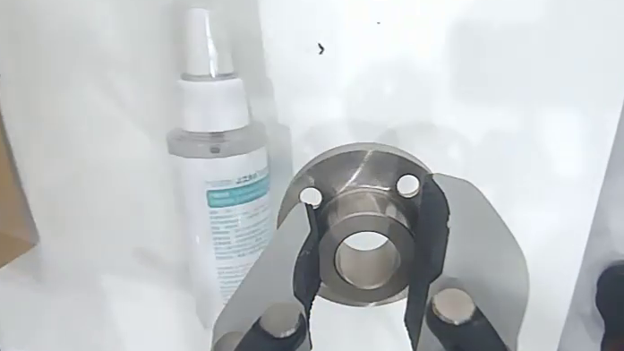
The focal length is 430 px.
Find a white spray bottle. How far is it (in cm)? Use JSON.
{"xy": [223, 177], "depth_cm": 16.9}
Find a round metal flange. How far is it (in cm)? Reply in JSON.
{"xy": [361, 174], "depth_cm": 12.0}
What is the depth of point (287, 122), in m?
0.189
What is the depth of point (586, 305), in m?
0.892
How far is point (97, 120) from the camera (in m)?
0.207
